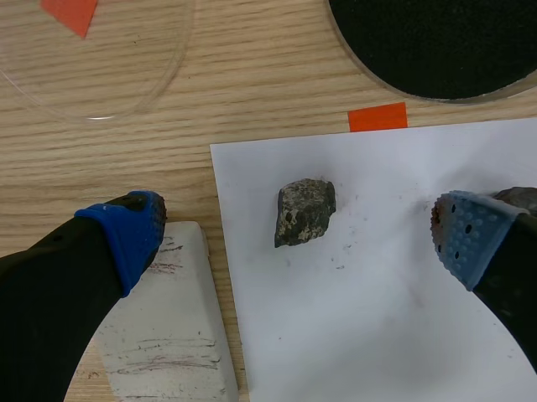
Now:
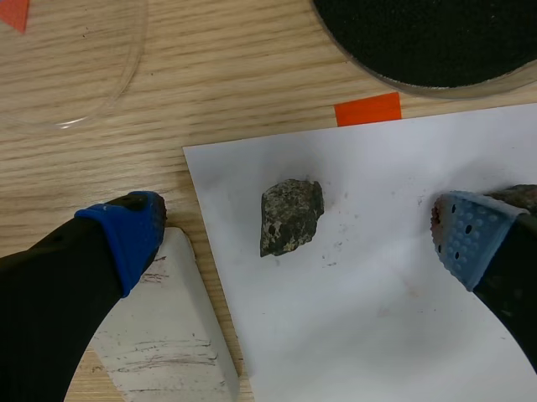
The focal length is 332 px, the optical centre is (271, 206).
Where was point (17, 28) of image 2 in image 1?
[78, 34]
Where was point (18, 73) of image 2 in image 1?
[72, 72]
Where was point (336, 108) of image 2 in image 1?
[349, 114]
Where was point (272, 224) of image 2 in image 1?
[289, 212]
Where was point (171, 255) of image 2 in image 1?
[187, 246]
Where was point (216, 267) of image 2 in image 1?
[227, 265]
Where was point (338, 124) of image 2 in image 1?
[350, 129]
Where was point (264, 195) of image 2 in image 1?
[282, 190]
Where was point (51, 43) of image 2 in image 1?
[106, 47]
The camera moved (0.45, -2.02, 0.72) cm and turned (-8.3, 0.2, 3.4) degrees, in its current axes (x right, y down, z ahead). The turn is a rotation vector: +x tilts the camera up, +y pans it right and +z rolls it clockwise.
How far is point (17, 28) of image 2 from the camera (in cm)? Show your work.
In image 1: (78, 34)
Lens distortion: small
Corrected for the turn = (78, 34) rotated by (8.3, -0.2, -3.4) degrees = (47, -19)
Shift in y = -19 − 28 = -47 px
Pixels from centre = -19 − 206 = -225 px
Depth = (focal length × move down − pixels from centre × move ahead) / shift = (332 × (-2.02) − (-225) × 0.72) / (-47) = (-670.64 − (-162)) / (-47) = -508.64 / (-47) = 10.8 cm
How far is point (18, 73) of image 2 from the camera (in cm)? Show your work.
In image 1: (72, 72)
Lens distortion: small
Corrected for the turn = (72, 72) rotated by (8.3, -0.2, -3.4) degrees = (47, 25)
Shift in y = 25 − 73 = -48 px
Pixels from centre = 25 − 206 = -181 px
Depth = (focal length × move down − pixels from centre × move ahead) / shift = (332 × (-2.02) − (-181) × 0.72) / (-48) = (-670.64 − (-130.32)) / (-48) = -540.32 / (-48) = 11.3 cm
